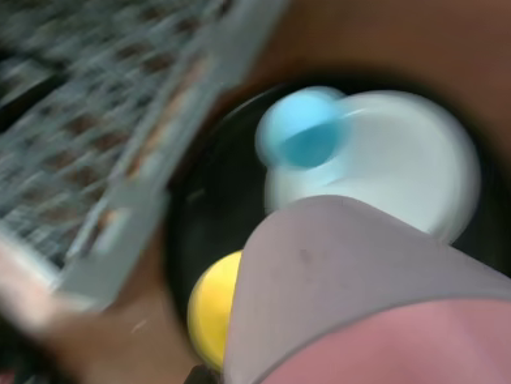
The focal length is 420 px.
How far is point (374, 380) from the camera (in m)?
0.115
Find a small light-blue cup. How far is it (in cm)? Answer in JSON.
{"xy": [299, 140], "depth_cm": 38.6}
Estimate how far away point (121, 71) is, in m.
0.561
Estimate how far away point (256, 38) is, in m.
0.495
